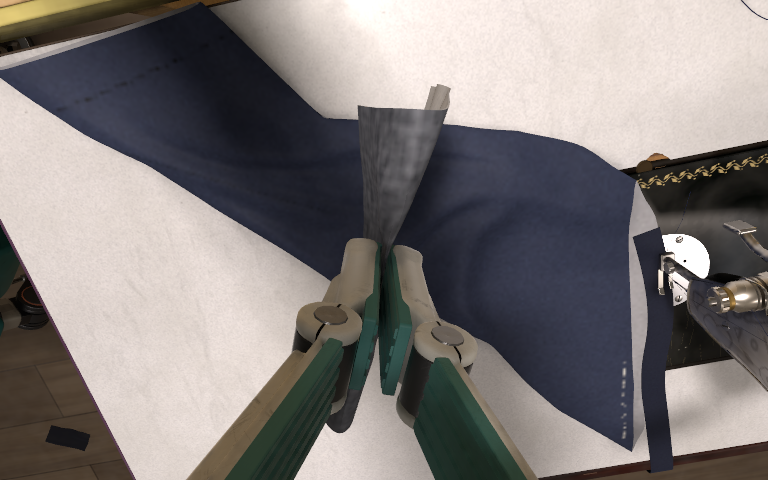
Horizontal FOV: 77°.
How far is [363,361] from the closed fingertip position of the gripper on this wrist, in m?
0.042

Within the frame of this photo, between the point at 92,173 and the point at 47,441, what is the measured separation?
143.8 cm

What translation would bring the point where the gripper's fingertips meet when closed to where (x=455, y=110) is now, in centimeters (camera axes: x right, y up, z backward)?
(5.1, 10.7, -16.0)

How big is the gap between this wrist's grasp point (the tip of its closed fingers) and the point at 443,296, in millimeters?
203

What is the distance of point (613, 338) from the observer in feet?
1.294

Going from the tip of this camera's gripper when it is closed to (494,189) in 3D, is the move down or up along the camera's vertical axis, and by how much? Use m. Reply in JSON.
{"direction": "up", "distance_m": 0.053}

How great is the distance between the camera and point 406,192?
0.155 metres

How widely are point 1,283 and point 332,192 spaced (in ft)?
2.215

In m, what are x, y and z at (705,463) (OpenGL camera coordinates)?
(0.967, -0.672, -1.443)

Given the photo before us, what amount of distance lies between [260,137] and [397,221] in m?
0.207

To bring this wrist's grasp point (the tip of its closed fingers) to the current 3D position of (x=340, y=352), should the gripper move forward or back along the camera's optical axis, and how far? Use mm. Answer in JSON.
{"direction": "back", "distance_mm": 57}

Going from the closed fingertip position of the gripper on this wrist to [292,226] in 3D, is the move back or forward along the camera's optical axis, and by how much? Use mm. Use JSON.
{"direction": "forward", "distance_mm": 187}

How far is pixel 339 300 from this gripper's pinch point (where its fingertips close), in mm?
38

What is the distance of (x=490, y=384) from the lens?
414 mm

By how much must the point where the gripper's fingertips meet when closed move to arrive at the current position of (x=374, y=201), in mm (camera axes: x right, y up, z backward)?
(-2, 33, -14)

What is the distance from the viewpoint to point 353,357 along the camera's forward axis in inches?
4.88

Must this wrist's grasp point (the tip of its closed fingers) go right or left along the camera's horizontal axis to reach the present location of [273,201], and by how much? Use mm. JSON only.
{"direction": "left", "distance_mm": 78}

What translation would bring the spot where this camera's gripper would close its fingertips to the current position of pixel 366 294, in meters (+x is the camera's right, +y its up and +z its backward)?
(-0.003, 0.002, 0.033)

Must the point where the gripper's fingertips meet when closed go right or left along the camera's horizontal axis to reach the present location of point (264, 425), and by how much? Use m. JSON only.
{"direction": "left", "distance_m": 0.020}

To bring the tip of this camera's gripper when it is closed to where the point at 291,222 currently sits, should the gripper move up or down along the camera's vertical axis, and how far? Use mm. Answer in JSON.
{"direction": "up", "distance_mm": 31}
